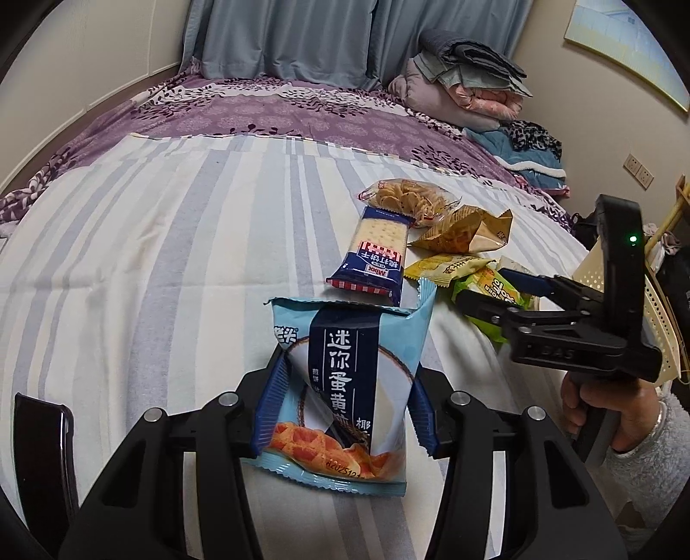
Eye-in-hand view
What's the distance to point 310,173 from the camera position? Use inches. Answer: 13.0 inches.
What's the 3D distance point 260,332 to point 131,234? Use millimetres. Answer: 168 millimetres.
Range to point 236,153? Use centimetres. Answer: 34.0 centimetres.
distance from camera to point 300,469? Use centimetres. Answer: 8.8 centimetres.
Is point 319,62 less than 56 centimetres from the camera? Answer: Nope.
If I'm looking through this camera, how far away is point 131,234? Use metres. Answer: 0.190 metres.
